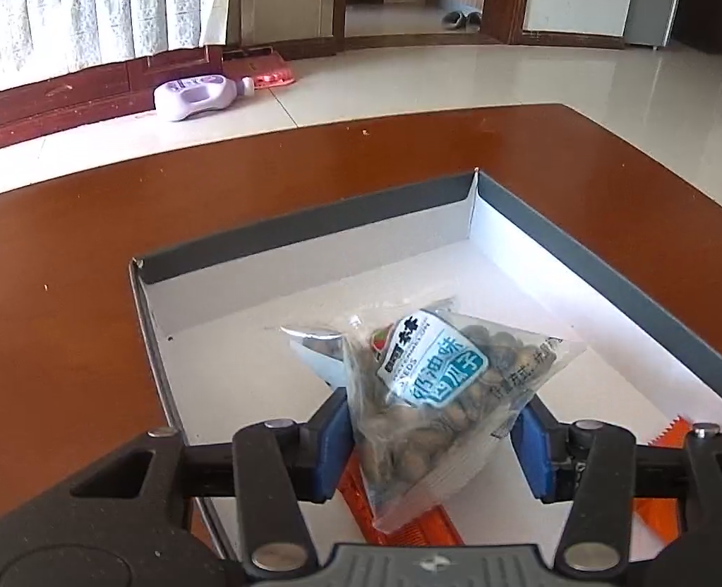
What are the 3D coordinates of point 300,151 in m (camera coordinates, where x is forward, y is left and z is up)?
(0.359, 0.044, 0.098)

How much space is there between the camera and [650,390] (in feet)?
0.615

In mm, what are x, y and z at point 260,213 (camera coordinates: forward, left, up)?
(299, 59, 45)

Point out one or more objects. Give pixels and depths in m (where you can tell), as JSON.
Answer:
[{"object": "clear seed bag", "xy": [439, 399]}, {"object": "brown worktop", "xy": [51, 258], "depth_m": 0.266}, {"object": "white-floored box", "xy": [326, 215], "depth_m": 0.223}]

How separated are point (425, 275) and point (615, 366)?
0.096 meters

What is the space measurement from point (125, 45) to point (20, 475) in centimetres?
163.0

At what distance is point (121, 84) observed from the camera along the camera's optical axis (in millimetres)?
1508

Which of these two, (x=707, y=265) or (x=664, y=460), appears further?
(x=707, y=265)

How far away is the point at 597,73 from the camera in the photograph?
7.062 feet

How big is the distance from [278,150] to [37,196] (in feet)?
0.592

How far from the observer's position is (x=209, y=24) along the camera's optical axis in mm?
1469

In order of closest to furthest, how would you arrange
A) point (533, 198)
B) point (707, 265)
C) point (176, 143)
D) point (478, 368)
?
1. point (478, 368)
2. point (707, 265)
3. point (533, 198)
4. point (176, 143)

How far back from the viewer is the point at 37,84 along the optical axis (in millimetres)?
1382

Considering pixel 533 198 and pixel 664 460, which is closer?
pixel 664 460

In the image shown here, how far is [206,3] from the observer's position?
141.6 cm

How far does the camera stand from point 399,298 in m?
0.234

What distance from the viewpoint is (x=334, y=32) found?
203.5cm

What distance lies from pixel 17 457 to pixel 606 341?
0.249 meters
